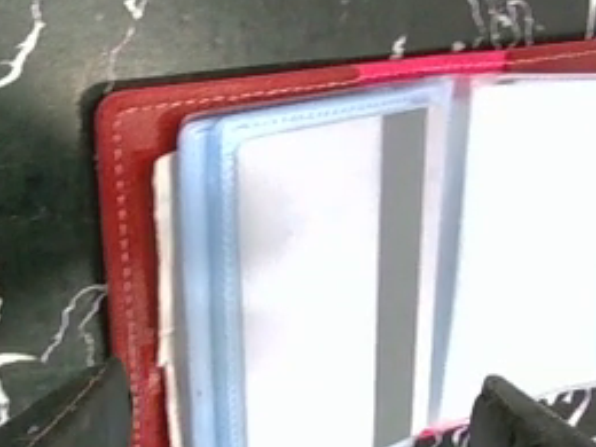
the point at 565,170 range from camera	22.1 cm
the point at 349,299 range from camera	20.0 cm
the point at 134,118 range from camera	16.7 cm
